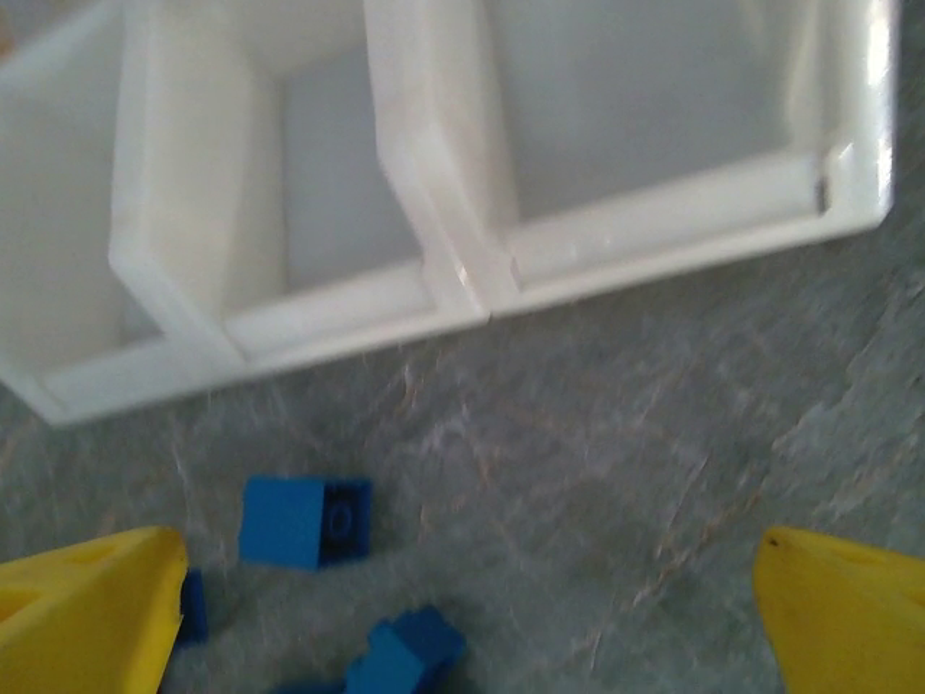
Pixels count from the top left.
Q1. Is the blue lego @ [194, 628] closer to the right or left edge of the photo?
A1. Left.

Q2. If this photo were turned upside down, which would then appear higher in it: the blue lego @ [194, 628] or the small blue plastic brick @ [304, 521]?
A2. The blue lego.

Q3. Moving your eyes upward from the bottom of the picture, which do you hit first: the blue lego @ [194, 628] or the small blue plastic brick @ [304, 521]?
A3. The blue lego.

